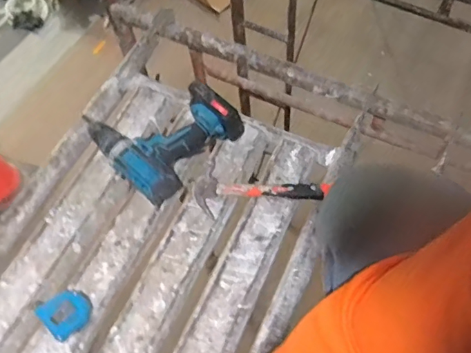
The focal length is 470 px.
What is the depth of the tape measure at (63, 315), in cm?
67.6
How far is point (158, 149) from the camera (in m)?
0.768
